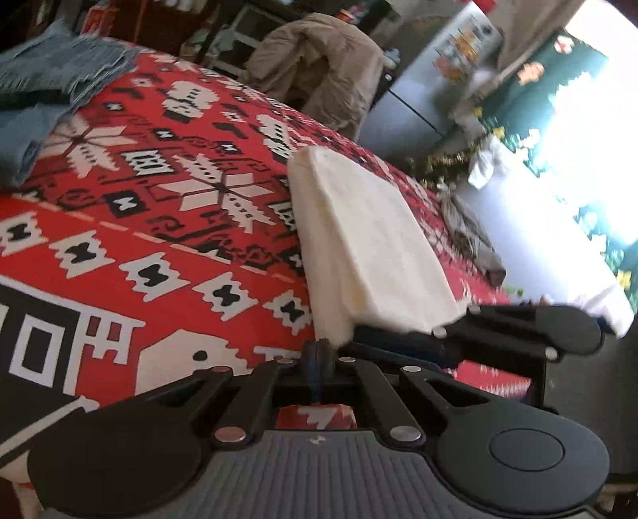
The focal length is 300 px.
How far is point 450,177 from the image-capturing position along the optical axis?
149.3 cm

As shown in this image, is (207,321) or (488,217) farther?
(488,217)

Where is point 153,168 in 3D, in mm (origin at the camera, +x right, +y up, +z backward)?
(-123, 82, -186)

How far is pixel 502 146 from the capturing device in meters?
1.158

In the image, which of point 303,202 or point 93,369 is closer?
point 93,369

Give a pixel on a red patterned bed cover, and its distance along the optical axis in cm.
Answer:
(160,248), 15.3 cm

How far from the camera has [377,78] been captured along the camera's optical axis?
3.150ft

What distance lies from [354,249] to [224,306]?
85mm

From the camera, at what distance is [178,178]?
0.645ft

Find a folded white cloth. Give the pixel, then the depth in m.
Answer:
(367,240), 0.202 m

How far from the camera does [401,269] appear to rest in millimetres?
211

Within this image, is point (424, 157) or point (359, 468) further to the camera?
point (424, 157)

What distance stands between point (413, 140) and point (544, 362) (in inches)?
71.34

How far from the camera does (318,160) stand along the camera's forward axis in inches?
9.63

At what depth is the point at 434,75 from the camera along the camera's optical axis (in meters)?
1.293

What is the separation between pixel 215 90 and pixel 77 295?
36.7 cm

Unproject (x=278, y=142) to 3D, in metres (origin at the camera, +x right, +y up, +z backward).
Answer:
(-0.051, 0.172, -0.344)

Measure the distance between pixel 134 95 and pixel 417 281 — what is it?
13.24 inches

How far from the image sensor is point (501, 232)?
49.22 inches
